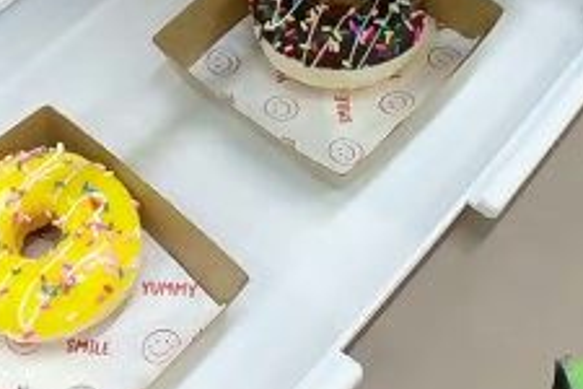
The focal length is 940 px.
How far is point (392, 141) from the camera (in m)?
0.48
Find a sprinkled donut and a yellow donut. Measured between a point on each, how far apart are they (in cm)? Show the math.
Sprinkled donut: pixel (335, 6), depth: about 48.5 cm
Yellow donut: pixel (53, 294), depth: about 40.1 cm
Difference in the image plane: about 18.7 cm
Depth difference = 48.5 - 40.1 = 8.4 cm
Straight-line distance = sqrt(difference in the image plane^2 + depth difference^2) = sqrt(18.7^2 + 8.4^2) = 20.5 cm
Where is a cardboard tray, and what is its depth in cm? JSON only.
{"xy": [457, 6], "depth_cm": 51.4}
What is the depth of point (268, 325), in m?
0.42
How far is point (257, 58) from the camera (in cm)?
51.1
